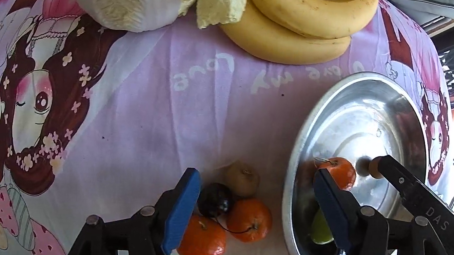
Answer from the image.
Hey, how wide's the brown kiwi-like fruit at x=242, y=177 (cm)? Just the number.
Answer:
2.7
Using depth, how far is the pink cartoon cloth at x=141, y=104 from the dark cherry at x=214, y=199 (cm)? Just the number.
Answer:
9.3
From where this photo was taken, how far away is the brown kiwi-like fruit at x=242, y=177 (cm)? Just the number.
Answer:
14.4
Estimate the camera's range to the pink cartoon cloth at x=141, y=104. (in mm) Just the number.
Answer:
141
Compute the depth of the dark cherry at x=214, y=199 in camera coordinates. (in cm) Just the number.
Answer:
13.5
